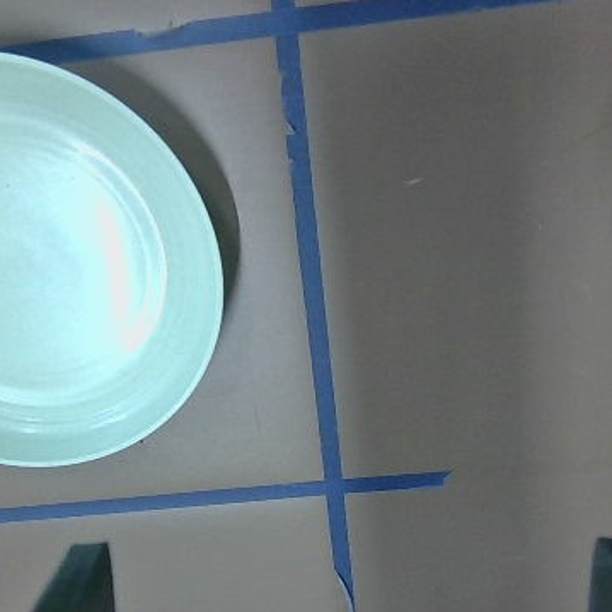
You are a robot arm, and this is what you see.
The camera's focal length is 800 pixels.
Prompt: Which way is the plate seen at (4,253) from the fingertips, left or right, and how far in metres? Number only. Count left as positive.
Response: +0.152

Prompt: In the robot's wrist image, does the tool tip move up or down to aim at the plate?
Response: up

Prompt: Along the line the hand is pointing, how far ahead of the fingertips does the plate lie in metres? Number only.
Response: 0.225

